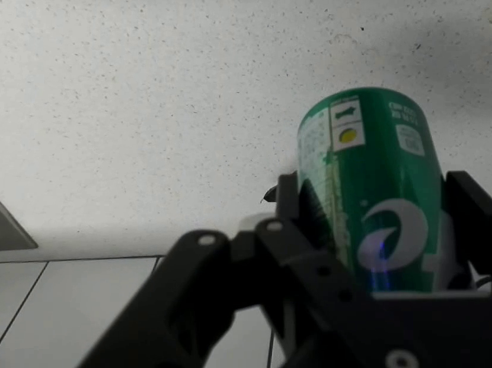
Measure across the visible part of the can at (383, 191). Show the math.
Real size ≈ 4.6 cm
Opposite edges: (309, 202), (441, 183)
Size in pixels = √((441 − 309)² + (202 − 183)²) = 133 px
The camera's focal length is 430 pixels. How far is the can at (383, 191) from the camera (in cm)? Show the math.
Distance from the camera = focal length × real size ÷ size in pixels = 430 × 4.6 ÷ 133 = 14.9 cm
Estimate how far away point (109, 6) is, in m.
0.410
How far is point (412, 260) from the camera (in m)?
0.130
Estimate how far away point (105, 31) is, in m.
0.427
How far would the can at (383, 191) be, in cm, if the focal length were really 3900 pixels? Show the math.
Distance from the camera = focal length × real size ÷ size in pixels = 3900 × 4.6 ÷ 133 = 134.9 cm
